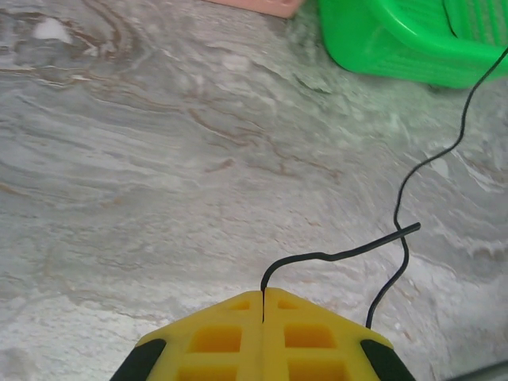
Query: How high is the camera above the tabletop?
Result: 226 mm
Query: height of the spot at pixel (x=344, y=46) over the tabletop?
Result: 31 mm
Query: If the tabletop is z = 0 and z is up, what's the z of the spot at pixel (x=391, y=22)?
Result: 94 mm
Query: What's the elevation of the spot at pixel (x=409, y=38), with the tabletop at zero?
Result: 93 mm
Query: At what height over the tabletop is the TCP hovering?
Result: 135 mm
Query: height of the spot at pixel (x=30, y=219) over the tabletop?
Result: 0 mm
